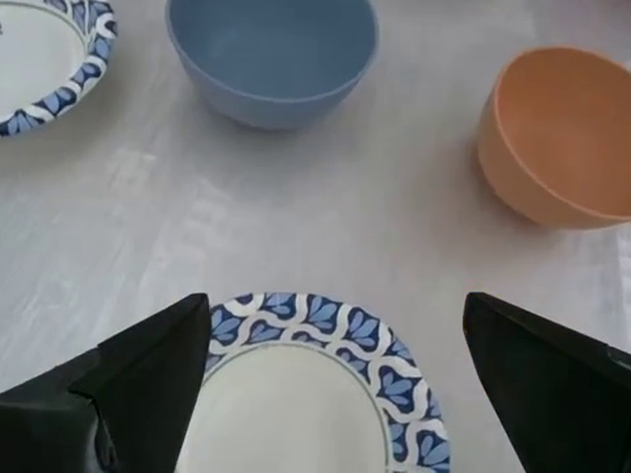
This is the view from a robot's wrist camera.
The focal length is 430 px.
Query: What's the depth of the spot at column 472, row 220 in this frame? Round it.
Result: Estimated at 0.36 metres.
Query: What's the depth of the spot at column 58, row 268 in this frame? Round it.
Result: Estimated at 0.29 metres.
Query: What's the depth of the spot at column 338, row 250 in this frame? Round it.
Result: Estimated at 0.33 metres.
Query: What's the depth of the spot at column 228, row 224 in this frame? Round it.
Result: Estimated at 0.32 metres.
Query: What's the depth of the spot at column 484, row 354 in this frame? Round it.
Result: Estimated at 0.10 metres.
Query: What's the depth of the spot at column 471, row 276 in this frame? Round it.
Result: Estimated at 0.34 metres.
